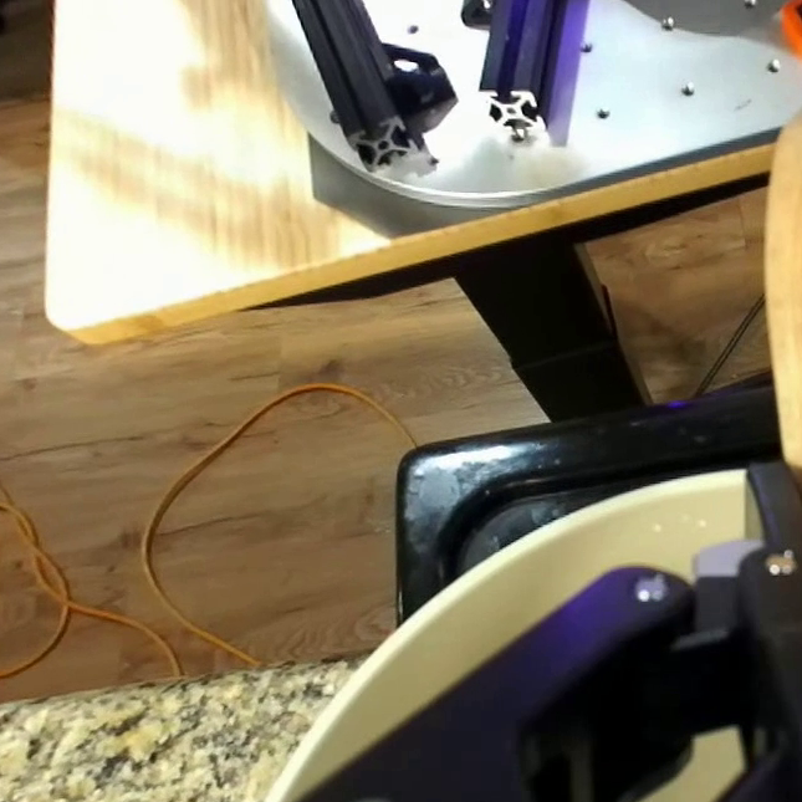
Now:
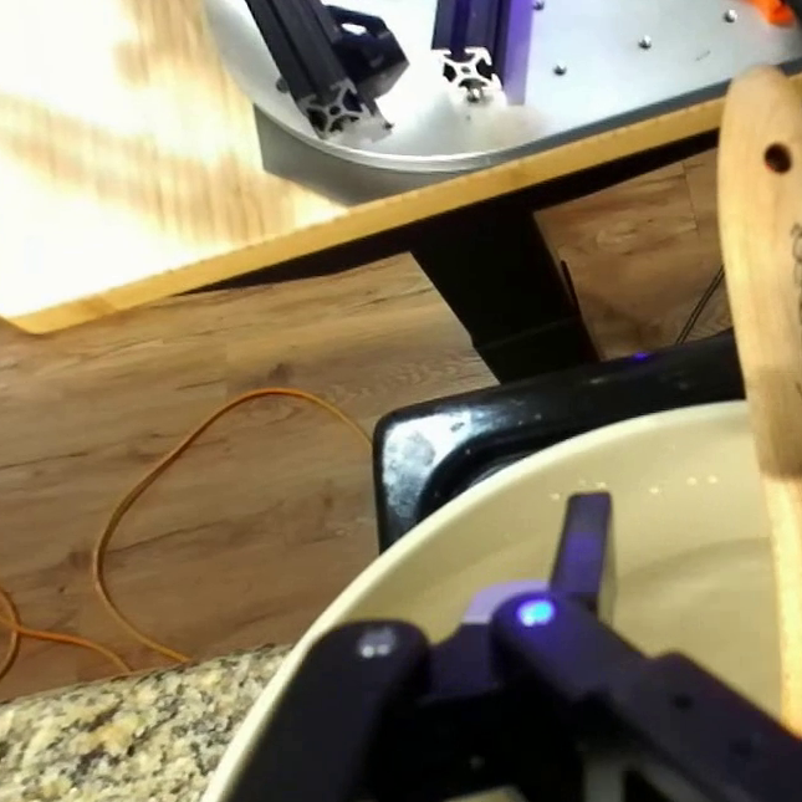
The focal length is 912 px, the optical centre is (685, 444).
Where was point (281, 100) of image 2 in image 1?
[333, 131]
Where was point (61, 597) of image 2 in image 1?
[110, 576]
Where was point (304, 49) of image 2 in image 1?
[357, 85]
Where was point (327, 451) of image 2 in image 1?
[371, 449]
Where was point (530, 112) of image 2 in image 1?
[572, 154]
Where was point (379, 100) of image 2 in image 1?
[427, 134]
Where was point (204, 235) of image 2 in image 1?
[253, 259]
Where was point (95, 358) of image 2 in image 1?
[156, 346]
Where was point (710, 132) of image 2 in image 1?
[749, 180]
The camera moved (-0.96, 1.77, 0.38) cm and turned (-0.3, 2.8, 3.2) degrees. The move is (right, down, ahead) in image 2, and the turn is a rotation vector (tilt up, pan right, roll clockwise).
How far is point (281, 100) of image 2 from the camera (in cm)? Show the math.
In image 1: (333, 131)
Lens distortion: small
Corrected for the turn = (333, 131) rotated by (0.3, -2.8, -3.2) degrees = (262, 141)
Shift in y = 141 − 100 = 41 px
Pixels from centre = 141 − 444 = -303 px
Depth = (focal length × move down − pixels from centre × move ahead) ÷ shift = (912 × 1.77 − (-303) × 0.38) ÷ 41 = (1614.24 − (-115.14)) ÷ 41 = 1729.38 ÷ 41 = 42.2 cm
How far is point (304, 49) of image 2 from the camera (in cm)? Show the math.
In image 1: (357, 85)
Lens distortion: small
Corrected for the turn = (357, 85) rotated by (0.3, -2.8, -3.2) degrees = (285, 93)
Shift in y = 93 − 49 = 44 px
Pixels from centre = 93 − 444 = -351 px
Depth = (focal length × move down − pixels from centre × move ahead) ÷ shift = (912 × 1.77 − (-351) × 0.38) ÷ 44 = (1614.24 − (-133.38)) ÷ 44 = 1747.62 ÷ 44 = 39.7 cm
